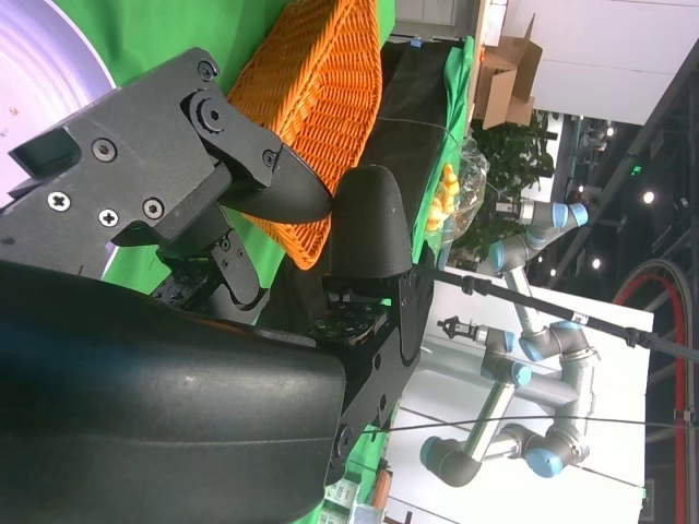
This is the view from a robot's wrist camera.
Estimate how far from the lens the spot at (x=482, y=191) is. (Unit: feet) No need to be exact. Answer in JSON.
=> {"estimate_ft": 4}
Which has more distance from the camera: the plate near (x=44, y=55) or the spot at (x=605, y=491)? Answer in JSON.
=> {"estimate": "spot at (x=605, y=491)"}
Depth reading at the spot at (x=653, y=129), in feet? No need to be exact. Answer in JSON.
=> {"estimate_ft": 15}
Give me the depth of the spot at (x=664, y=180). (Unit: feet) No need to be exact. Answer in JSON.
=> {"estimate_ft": 15}
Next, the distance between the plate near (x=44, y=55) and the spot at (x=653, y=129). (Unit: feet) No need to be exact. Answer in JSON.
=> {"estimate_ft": 18}
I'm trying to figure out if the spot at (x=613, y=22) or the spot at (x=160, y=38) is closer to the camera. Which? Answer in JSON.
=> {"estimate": "spot at (x=160, y=38)"}
